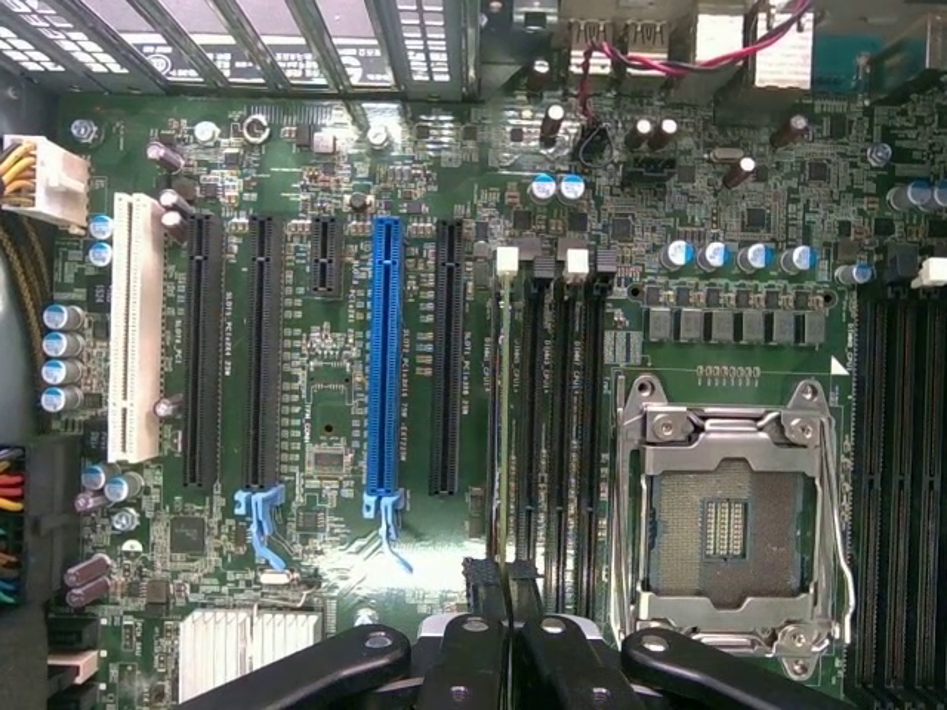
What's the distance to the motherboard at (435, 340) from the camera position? The camera is 19.6 centimeters from the motherboard at (435, 340).
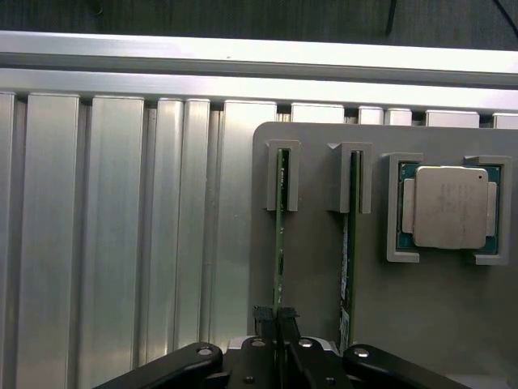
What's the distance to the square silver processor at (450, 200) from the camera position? The camera is 16.5 centimeters from the square silver processor at (450, 200).
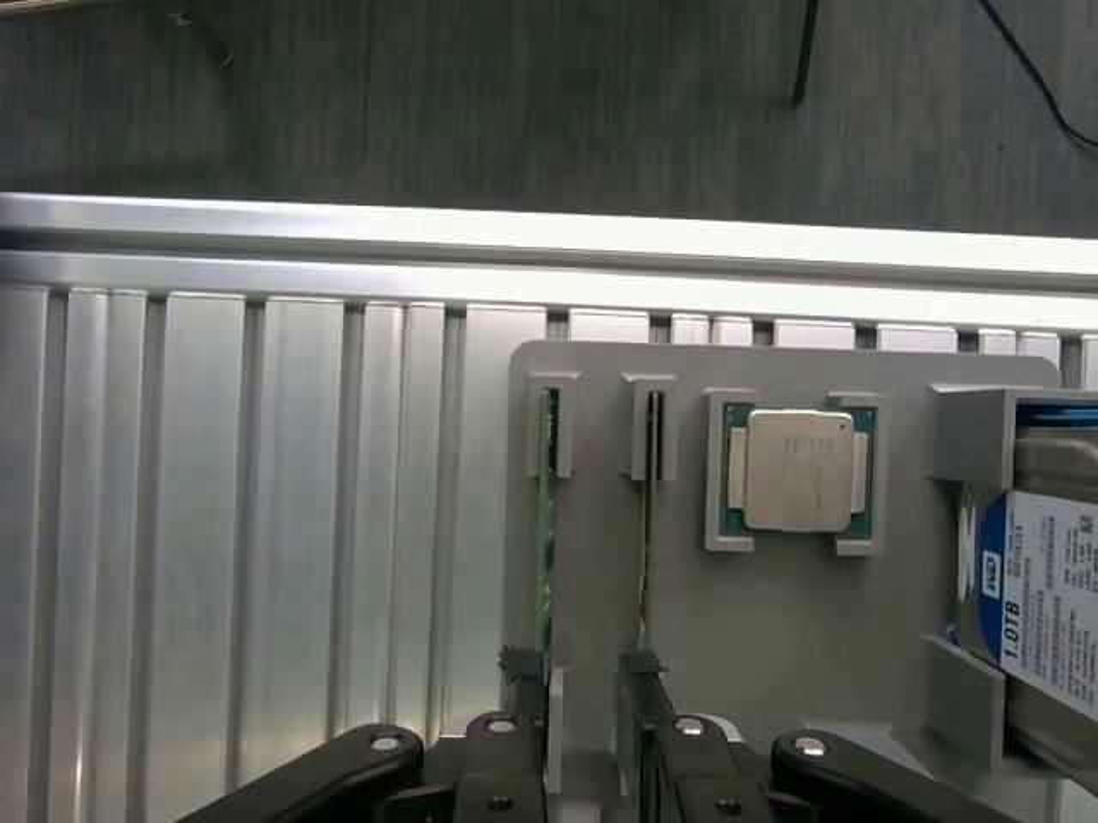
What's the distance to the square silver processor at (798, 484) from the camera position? The camera is 23.9 centimeters from the square silver processor at (798, 484).
